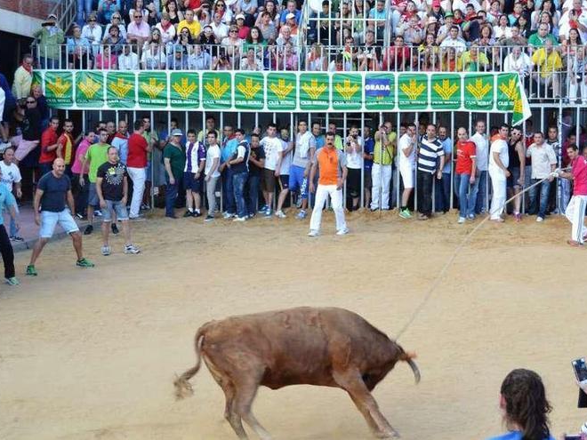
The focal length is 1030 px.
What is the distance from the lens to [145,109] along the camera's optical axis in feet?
71.9

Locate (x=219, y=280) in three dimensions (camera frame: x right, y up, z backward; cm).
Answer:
(-108, -88, -1506)

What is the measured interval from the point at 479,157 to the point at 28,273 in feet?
30.7

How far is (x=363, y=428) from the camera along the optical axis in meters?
8.66

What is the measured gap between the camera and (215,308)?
13170 mm

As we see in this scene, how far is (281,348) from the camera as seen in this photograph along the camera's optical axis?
317 inches

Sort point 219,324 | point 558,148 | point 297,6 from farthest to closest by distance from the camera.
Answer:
point 297,6 > point 558,148 > point 219,324

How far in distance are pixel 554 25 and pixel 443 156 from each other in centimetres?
419

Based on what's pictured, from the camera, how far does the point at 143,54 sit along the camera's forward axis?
72.6ft

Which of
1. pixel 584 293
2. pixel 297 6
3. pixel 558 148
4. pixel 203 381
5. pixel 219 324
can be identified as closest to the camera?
pixel 219 324

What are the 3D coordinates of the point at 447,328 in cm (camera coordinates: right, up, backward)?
(180, -127, -1202)

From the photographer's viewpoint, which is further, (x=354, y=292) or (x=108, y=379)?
(x=354, y=292)

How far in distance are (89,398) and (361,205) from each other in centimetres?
1271

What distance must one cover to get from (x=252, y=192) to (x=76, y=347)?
10296mm

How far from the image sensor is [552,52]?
20.6 m

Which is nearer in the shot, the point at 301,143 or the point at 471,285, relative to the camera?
the point at 471,285

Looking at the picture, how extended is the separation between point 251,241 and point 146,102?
4.99m

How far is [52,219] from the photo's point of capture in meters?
15.7

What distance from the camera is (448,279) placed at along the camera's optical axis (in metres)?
14.9

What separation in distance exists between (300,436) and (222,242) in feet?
33.7

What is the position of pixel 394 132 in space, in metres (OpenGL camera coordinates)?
(2.08, 1.80, -21.21)

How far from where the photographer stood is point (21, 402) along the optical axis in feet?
31.0

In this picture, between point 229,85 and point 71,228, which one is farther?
point 229,85
